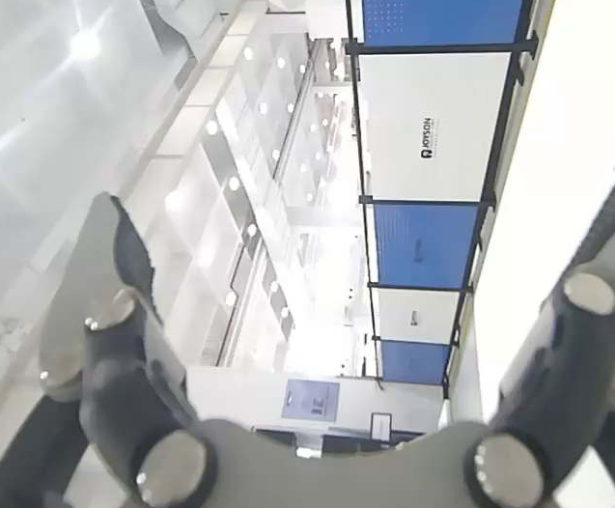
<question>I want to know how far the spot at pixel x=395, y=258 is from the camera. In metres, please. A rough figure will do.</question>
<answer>It's about 4.2 m away.</answer>
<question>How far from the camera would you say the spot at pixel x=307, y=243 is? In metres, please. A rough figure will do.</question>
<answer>Approximately 7.8 m.</answer>
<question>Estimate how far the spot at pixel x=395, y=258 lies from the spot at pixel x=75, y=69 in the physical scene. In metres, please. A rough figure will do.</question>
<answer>roughly 4.5 m</answer>
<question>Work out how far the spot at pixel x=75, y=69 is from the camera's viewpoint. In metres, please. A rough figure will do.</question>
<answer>That's 5.4 m.</answer>
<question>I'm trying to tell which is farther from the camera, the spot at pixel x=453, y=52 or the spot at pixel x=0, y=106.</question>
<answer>The spot at pixel x=0, y=106 is more distant.</answer>
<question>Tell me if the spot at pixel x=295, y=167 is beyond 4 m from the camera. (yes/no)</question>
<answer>Yes</answer>
